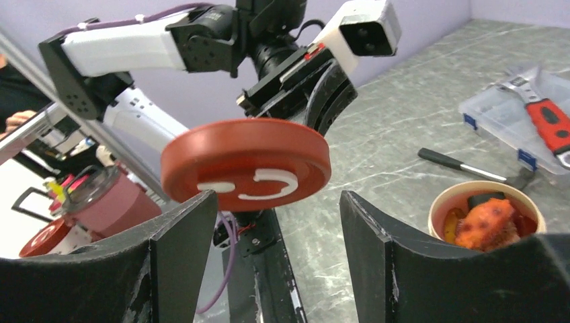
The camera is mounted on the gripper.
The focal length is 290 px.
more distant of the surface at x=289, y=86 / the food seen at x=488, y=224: food seen at x=488, y=224
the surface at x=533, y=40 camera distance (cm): 61
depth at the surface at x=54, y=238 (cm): 66
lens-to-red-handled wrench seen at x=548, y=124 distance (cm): 38
